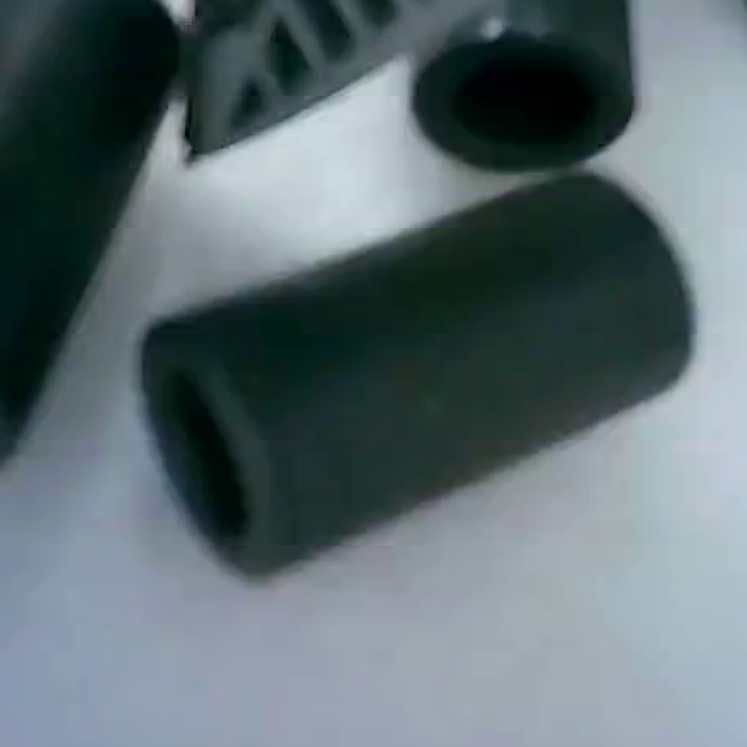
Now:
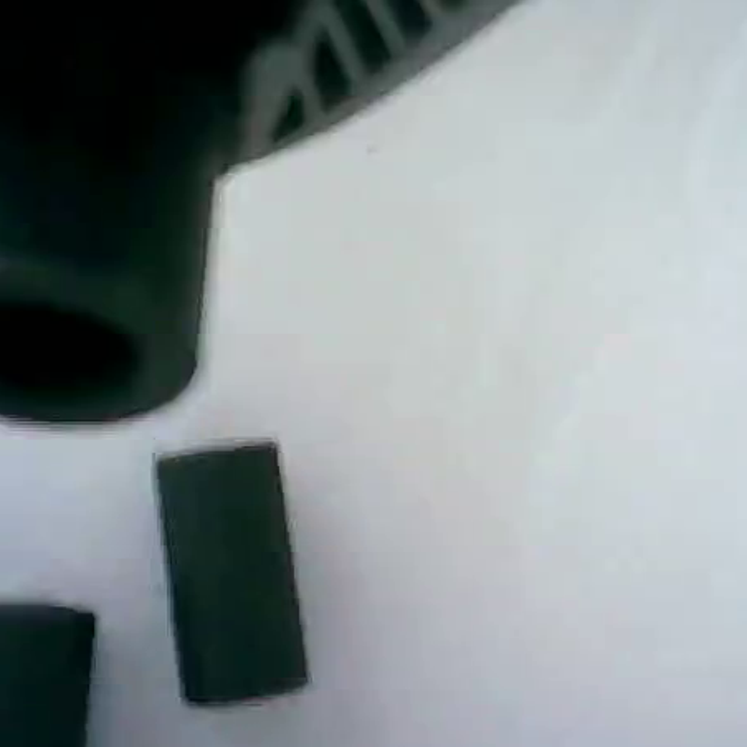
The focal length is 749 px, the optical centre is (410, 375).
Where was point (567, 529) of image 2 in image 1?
out of view
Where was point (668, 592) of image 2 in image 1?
out of view
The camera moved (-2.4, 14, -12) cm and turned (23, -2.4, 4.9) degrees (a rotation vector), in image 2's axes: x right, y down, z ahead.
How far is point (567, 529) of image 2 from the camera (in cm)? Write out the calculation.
Match in image 1: out of view, so can't triangulate
Estimated depth ≈ 26.1 cm
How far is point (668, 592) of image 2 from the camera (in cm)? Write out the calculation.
Match in image 1: out of view, so can't triangulate
Estimated depth ≈ 26.0 cm
